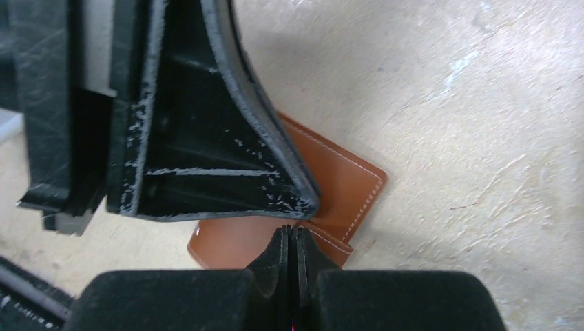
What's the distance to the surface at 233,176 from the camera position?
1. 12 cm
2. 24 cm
1. 12 cm

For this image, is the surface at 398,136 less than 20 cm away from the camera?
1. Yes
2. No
1. Yes

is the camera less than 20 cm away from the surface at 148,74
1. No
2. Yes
2. Yes

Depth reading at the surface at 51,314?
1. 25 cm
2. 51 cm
1. 25 cm

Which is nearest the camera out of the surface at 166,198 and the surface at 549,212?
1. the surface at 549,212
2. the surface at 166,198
2. the surface at 166,198

